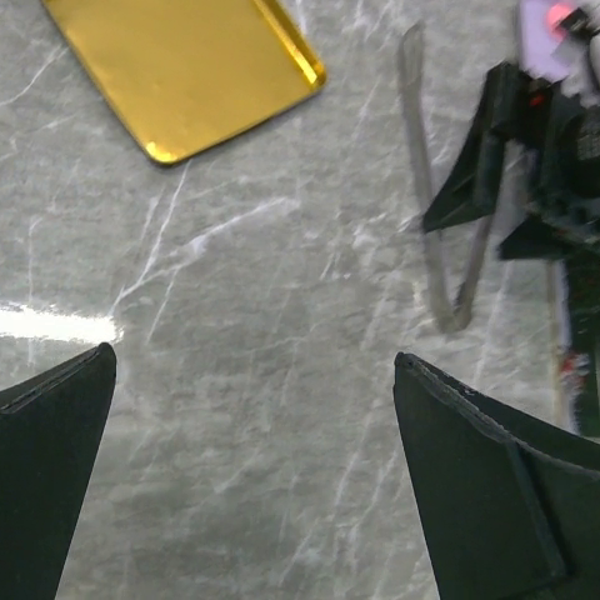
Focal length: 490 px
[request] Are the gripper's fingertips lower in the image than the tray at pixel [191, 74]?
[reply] Yes.
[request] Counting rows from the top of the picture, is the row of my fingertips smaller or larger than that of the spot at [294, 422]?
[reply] The row number is smaller for the fingertips.
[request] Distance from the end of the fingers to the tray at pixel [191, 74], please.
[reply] The tray at pixel [191, 74] is 0.315 m away.
